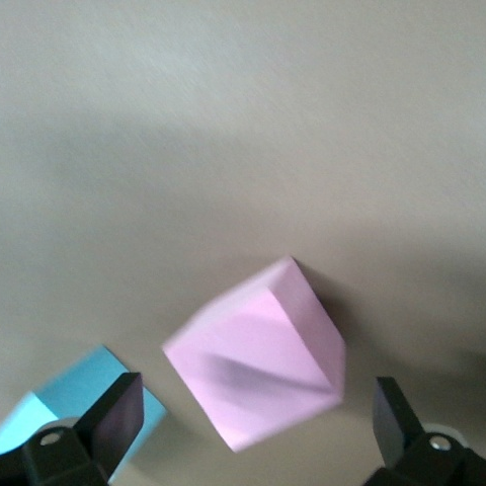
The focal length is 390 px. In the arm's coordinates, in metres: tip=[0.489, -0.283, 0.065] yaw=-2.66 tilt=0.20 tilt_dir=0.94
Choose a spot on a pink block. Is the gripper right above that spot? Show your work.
Pink block: at (258, 356)
Spot straight below the gripper: (264, 382)
Gap right in the image ≈ -0.002 m
Gap up in the image ≈ 0.011 m
Image right, in the arm's axes = (cos(yaw), sin(yaw)) = (cos(-2.66), sin(-2.66)) = (-0.886, -0.463)
Image up, in the arm's axes = (-sin(yaw), cos(yaw)) = (0.463, -0.886)
Move = gap right × image right + gap up × image up = -0.002 × (-0.886, -0.463) + 0.011 × (0.463, -0.886) = (0.007, -0.009) m
Goal = tip + move = (0.489, -0.283) + (0.007, -0.009) = (0.496, -0.292) m
Length of the move = √(0.007² + (-0.009)²) = 0.011 m
Lined up (within 0.02 m)? 0.011 < 0.02, so yes
